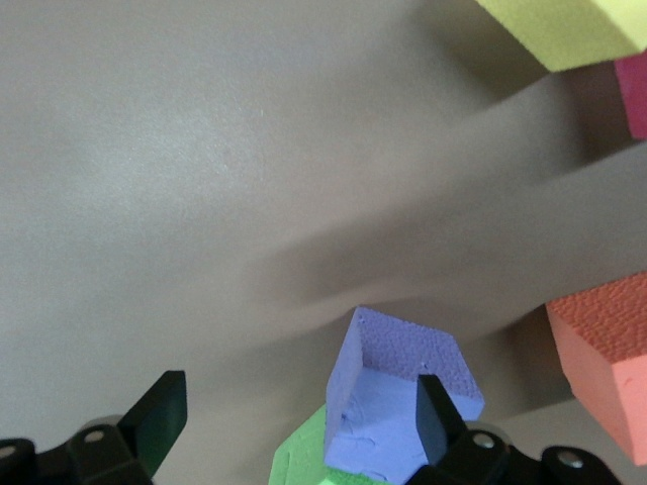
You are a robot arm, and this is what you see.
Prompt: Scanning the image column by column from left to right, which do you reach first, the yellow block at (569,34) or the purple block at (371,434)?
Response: the purple block

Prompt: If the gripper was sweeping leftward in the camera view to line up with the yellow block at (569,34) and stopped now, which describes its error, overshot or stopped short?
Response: overshot

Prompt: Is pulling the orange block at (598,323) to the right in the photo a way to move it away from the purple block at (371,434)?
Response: yes

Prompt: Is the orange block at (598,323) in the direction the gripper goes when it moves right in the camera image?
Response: yes

